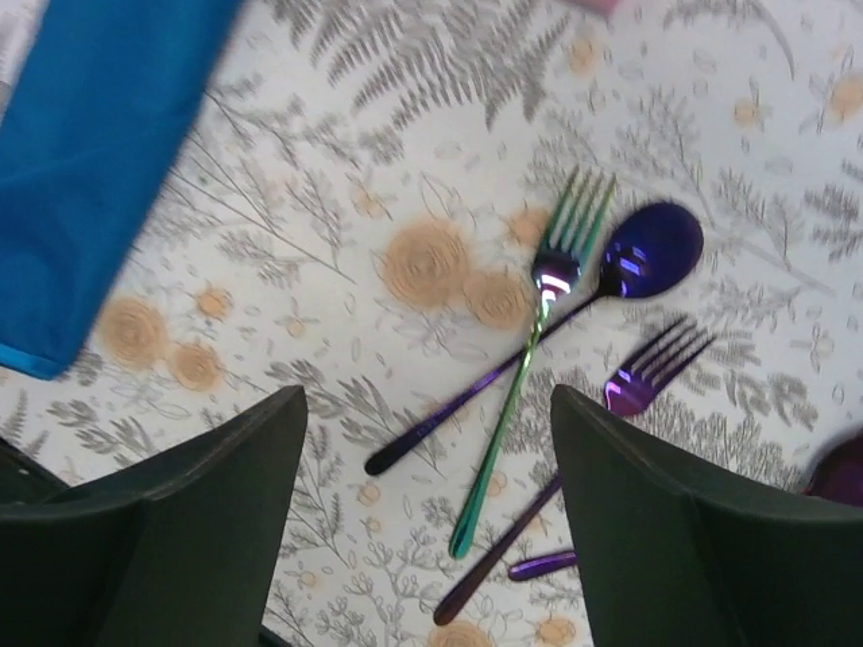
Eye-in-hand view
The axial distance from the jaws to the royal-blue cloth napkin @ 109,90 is 17 cm.
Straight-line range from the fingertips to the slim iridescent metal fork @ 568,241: 14 cm.
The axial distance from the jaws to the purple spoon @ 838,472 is 3 cm.
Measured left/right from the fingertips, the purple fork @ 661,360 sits 11 cm to the right.
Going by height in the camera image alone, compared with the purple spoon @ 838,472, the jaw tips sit higher.
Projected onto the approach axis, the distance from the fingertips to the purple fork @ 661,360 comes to 7 cm.
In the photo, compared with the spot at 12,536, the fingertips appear higher.
